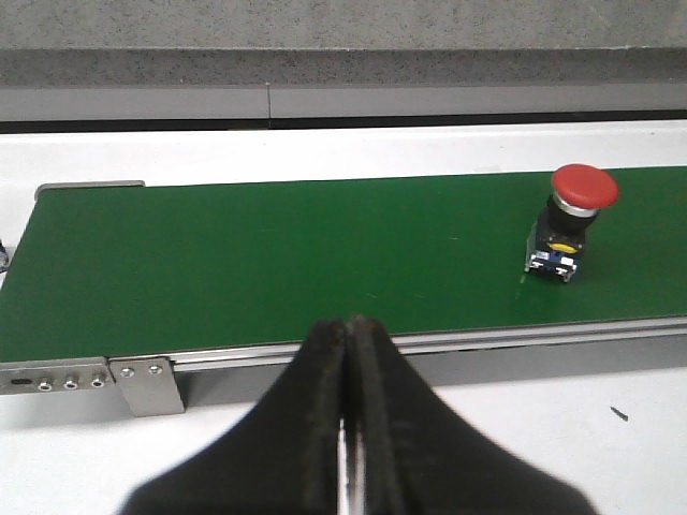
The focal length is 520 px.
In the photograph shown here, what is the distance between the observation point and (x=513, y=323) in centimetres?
33.7

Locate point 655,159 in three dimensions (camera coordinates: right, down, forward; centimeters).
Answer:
(34.0, -8.1, 58.1)

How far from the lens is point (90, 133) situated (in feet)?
1.826

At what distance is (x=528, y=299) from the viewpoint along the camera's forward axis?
1.148ft

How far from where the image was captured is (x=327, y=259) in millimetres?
367

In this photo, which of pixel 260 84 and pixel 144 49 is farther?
pixel 260 84

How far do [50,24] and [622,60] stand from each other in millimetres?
578

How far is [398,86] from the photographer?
22.02 inches

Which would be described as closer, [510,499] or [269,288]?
[510,499]

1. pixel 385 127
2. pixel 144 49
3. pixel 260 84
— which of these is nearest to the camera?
pixel 144 49

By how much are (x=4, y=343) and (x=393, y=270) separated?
0.240m

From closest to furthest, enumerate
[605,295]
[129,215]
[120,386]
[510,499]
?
[510,499]
[120,386]
[605,295]
[129,215]

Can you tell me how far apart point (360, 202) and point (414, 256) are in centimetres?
6.7

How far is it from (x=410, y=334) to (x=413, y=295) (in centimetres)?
3.0

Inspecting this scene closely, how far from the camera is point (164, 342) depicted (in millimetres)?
314

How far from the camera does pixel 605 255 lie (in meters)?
0.380

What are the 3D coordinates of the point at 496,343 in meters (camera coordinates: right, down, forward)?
(0.099, 0.072, 0.344)

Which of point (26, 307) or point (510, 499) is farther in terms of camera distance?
point (26, 307)

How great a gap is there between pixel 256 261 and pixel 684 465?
31.4 cm

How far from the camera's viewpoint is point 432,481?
2.45 inches

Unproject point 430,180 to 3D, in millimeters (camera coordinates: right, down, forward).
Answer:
(71, -43, 431)

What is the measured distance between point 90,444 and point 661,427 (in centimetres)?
38.1

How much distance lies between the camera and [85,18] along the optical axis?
1.730ft
